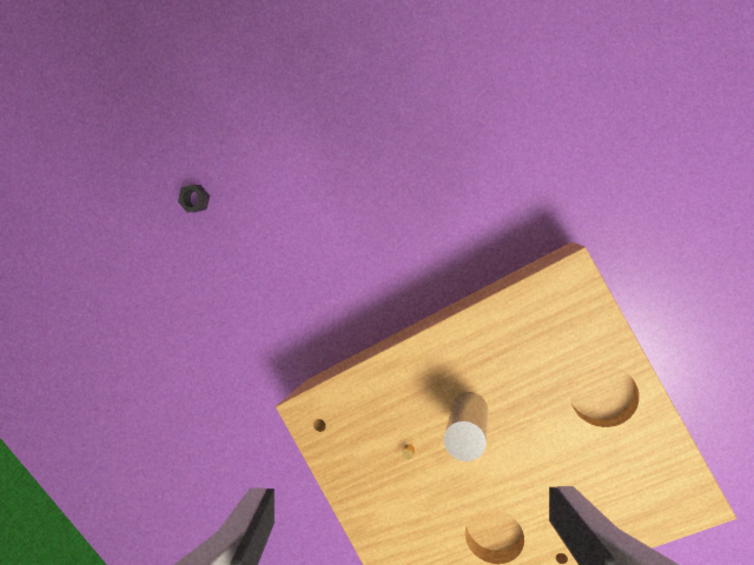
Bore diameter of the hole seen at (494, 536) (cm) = 3.6 cm
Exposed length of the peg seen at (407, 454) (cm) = 0.7 cm
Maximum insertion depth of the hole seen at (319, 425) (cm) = 1.2 cm
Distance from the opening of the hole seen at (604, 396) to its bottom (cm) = 1.2 cm
